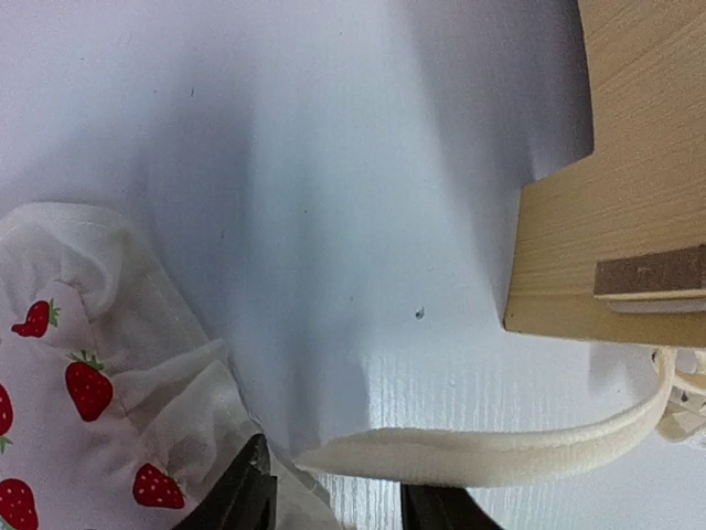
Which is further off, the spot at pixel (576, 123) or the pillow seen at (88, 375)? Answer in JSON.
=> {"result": "spot at pixel (576, 123)"}
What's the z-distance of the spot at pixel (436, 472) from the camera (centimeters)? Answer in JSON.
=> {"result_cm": 7.0}
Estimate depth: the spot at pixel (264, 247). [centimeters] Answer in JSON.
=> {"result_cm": 13.0}
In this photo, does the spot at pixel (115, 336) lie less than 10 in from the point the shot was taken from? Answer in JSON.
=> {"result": true}
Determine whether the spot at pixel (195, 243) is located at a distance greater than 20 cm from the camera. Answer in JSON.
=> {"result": false}
